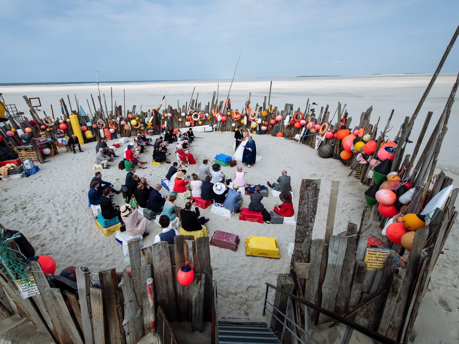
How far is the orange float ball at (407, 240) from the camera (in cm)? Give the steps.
Edge pixels: (412, 230), (408, 250)
Real span ≈ 33.4 cm
Span in pixels = √((412 - 408)² + (250 - 230)²) = 20 px
Focal length ≈ 230 px
Distance = focal length × real span / span in pixels = 230 × 33.4 / 20 = 384.1 cm
